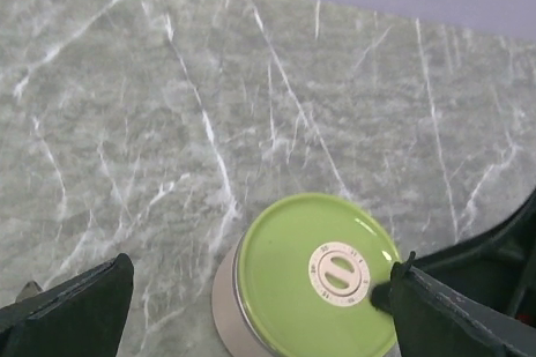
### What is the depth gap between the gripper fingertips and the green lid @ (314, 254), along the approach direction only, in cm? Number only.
8.4

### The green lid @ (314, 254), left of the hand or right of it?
right

